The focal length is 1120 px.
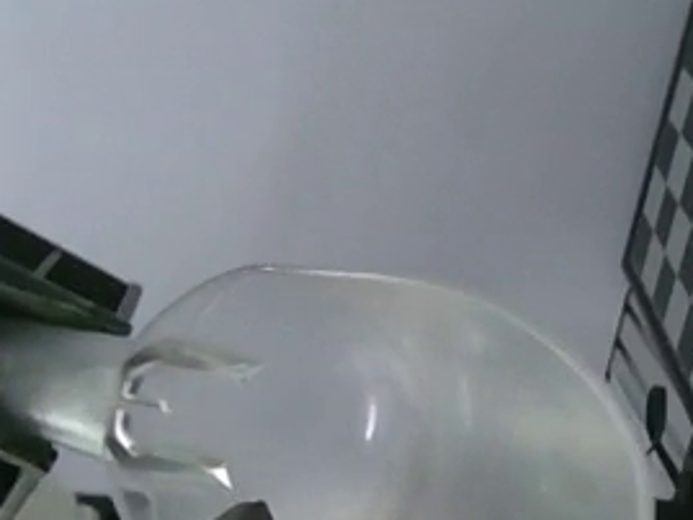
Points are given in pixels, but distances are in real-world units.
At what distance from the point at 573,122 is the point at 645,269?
0.384 ft

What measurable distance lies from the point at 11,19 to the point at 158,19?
0.296ft

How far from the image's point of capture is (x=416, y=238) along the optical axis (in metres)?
0.822

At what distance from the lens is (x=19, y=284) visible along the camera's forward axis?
27.3cm

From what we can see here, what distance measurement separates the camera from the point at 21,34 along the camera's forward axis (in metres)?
0.775

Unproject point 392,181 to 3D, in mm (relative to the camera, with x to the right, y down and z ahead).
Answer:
(36, -55, 809)

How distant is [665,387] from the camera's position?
27.27 inches

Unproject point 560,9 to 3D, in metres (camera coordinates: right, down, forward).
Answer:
(0.148, -0.171, 0.765)

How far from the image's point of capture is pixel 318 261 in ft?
2.717

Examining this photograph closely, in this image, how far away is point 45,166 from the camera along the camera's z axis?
2.638 feet

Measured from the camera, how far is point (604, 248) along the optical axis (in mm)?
827

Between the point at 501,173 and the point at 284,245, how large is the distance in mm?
163

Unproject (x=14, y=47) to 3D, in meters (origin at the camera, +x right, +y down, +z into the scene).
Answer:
(-0.207, -0.134, 0.777)

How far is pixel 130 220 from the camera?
0.818 metres

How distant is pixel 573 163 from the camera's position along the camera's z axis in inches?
31.61

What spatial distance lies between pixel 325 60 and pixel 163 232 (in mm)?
167
